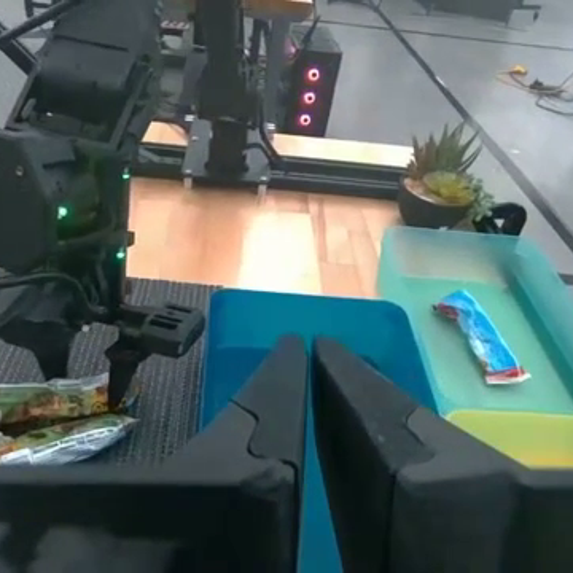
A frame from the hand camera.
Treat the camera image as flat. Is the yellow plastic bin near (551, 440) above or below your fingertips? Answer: Below.
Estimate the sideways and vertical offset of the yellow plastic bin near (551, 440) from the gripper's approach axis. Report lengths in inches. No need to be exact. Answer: 9 inches right, 8 inches down.
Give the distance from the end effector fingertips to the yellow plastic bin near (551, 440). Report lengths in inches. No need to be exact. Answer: About 16 inches.
